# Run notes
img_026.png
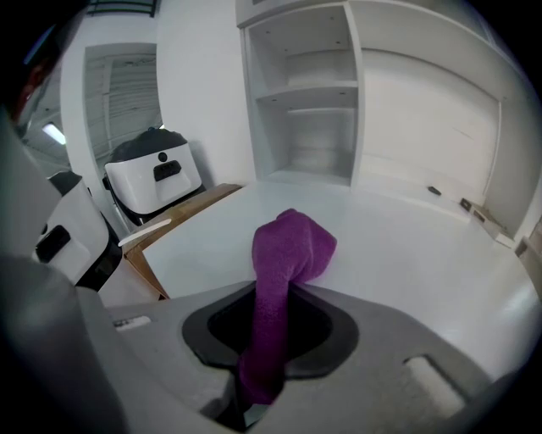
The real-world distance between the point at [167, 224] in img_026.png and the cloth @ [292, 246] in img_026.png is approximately 19.6 inches.
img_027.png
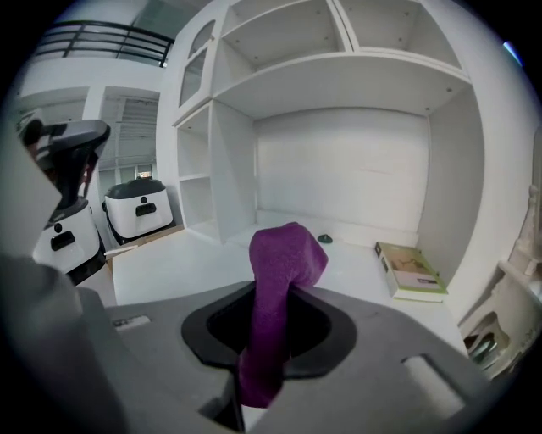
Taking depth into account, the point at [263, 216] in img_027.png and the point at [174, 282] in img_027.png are 17.0 inches apart.
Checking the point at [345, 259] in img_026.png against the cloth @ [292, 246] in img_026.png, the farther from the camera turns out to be the point at [345, 259] in img_026.png.
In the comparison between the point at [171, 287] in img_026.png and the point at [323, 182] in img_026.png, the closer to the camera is the point at [171, 287] in img_026.png.
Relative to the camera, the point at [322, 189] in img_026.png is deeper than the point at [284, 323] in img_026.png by 9.4 inches.
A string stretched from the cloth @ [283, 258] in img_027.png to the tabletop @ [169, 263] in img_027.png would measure 16.0 inches.
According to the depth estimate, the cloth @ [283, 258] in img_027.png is 3.9 inches from the camera.
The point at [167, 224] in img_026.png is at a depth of 15.4 inches.
